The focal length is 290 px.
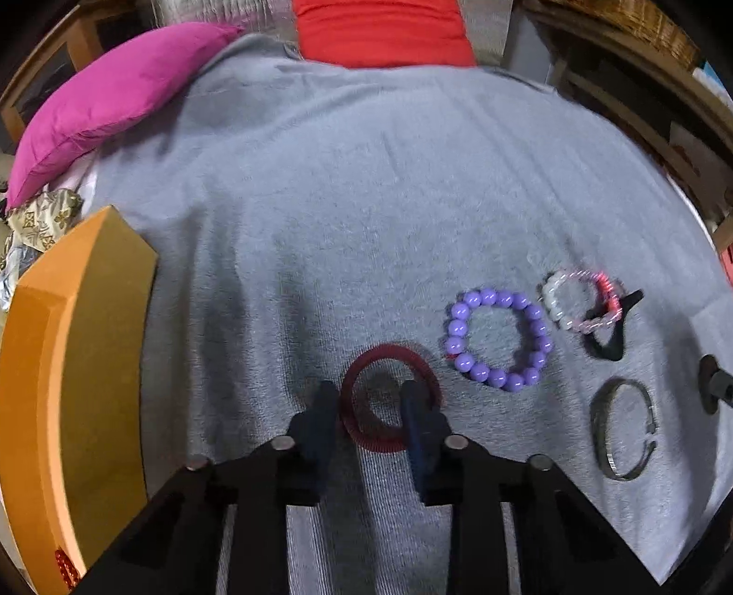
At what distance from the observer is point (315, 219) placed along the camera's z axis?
17.8 centimetres

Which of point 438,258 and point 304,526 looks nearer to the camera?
point 304,526

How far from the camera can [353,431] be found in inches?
4.67

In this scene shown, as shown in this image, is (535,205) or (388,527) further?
(535,205)

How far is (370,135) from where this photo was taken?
23.1cm

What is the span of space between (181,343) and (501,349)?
173 millimetres

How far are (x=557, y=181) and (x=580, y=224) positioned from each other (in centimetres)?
5.4

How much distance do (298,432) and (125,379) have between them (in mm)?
119

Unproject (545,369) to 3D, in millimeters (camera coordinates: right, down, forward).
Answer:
(92, 35, 122)

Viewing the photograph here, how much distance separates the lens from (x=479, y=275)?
0.492 ft

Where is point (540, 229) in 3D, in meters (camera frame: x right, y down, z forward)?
(0.118, -0.048, 0.164)

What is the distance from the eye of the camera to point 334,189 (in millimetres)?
192

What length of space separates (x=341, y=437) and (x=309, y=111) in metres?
0.318

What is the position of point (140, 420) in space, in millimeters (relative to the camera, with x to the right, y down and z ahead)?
(-132, 69, 116)

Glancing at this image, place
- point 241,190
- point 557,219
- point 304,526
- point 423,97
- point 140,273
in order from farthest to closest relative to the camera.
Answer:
1. point 423,97
2. point 241,190
3. point 557,219
4. point 140,273
5. point 304,526

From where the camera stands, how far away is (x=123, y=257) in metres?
0.129

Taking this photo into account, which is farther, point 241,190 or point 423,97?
point 423,97

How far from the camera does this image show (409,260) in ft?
0.518

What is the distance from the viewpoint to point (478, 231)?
0.542 feet

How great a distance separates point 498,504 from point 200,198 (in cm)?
25.5

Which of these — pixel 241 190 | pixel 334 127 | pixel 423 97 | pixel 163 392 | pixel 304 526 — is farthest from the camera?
pixel 423 97

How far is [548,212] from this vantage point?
0.567 feet

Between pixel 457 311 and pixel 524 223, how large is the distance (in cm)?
9.0
